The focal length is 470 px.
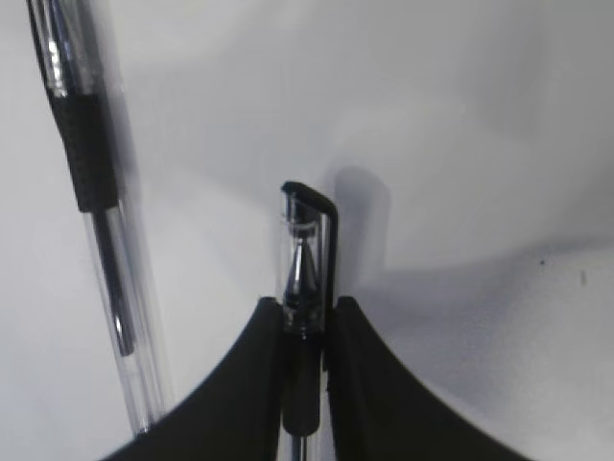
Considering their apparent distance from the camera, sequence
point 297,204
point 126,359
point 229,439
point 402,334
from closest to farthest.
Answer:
point 229,439 → point 297,204 → point 402,334 → point 126,359

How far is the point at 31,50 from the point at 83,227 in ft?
0.164

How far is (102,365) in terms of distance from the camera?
6.10 inches

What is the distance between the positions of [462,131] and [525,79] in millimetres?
17

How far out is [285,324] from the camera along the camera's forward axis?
0.113 meters

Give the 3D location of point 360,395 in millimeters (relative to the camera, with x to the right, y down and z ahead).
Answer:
(8, 29, 76)

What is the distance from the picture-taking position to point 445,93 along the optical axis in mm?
110

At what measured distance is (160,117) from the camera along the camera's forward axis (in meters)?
0.125

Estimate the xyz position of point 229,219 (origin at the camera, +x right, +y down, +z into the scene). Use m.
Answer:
(-0.022, 0.002, 0.131)

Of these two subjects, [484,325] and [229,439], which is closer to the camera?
[229,439]

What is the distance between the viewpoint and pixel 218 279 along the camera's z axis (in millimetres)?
137

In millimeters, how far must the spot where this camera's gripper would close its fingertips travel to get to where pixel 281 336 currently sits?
25

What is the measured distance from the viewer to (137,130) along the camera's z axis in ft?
0.419

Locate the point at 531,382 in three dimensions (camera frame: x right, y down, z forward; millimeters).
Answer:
(60, 46, 128)

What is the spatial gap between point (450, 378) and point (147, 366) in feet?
0.306

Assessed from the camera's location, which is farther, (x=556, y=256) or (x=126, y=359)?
(x=126, y=359)

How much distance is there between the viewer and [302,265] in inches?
4.37

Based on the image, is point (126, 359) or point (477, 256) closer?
point (477, 256)

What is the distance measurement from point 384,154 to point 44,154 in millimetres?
96

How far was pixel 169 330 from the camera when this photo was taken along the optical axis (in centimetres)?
14.6

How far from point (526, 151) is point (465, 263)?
1.23 inches

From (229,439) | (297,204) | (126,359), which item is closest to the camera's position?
(229,439)

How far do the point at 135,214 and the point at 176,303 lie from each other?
0.097ft

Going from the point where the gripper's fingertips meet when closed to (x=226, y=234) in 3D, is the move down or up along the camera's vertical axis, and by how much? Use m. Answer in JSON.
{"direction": "up", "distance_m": 0.019}

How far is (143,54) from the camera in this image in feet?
0.396

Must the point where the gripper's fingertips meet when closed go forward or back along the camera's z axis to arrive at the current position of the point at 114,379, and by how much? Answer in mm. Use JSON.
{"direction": "forward", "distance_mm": 35}

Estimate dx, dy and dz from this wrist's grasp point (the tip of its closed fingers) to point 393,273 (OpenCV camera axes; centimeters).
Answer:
(2.4, -0.9, 0.5)
